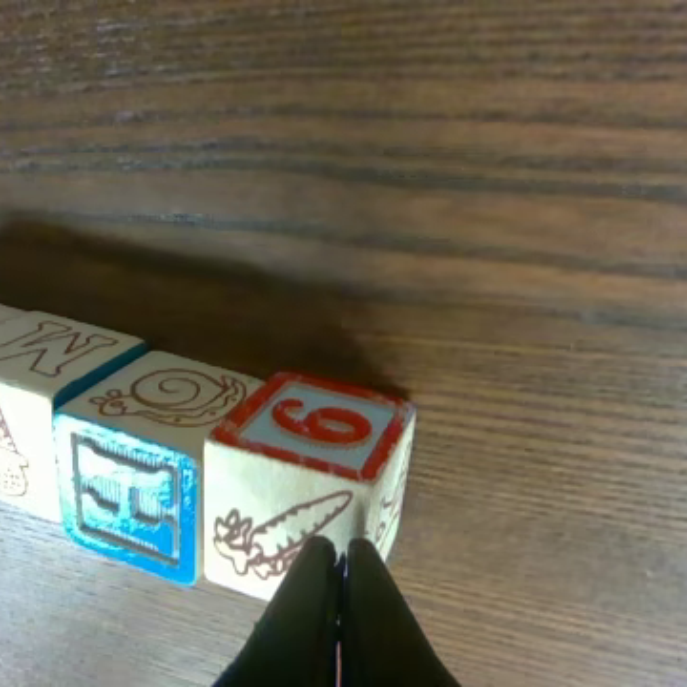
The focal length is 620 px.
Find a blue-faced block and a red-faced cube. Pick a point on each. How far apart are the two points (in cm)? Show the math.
Blue-faced block: pixel (132, 430), depth: about 10.7 cm
Red-faced cube: pixel (306, 458), depth: about 9.7 cm
Offset across the image: about 3.1 cm
Depth offset = 10.7 - 9.7 = 1.0 cm
Straight-line distance = sqrt(offset across the image^2 + depth offset^2) = sqrt(3.1^2 + 1.0^2) = 3.3 cm
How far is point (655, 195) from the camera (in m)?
0.09
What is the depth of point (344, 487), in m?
0.09
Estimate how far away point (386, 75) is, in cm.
10.1
